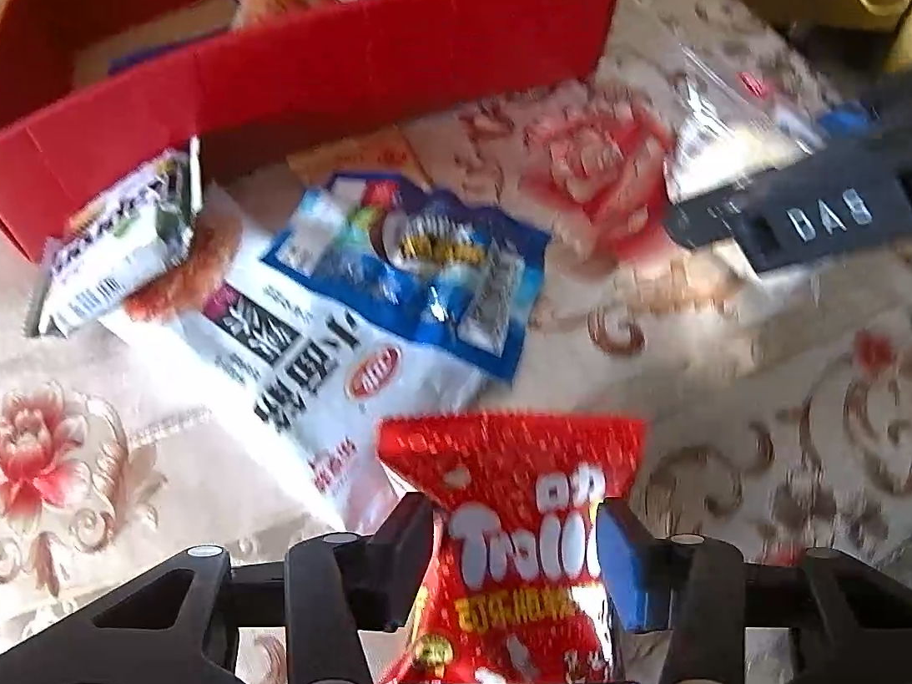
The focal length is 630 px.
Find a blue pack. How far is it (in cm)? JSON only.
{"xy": [445, 273], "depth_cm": 20.6}
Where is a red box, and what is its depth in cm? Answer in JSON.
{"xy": [42, 145], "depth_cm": 16.7}
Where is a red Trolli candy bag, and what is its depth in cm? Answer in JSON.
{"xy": [510, 605], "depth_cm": 13.2}
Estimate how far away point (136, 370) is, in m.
0.194
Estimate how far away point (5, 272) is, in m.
0.203
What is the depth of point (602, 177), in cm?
25.6
